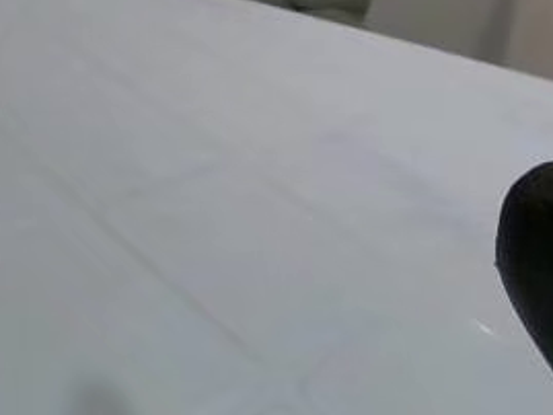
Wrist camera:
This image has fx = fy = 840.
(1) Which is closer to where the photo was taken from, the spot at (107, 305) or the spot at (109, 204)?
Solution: The spot at (107, 305), it seems.
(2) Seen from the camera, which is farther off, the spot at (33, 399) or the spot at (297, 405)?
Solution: It would be the spot at (297, 405).
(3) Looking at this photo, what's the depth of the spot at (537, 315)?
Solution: Around 9.9 centimeters.
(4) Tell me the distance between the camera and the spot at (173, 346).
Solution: Roughly 26.9 centimeters from the viewpoint.
